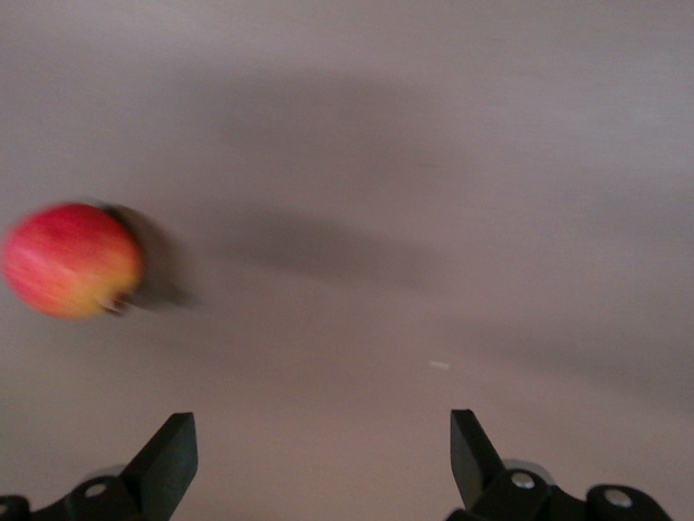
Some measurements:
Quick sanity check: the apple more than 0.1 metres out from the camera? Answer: Yes
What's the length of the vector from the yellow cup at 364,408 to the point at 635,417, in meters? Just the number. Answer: Not in frame
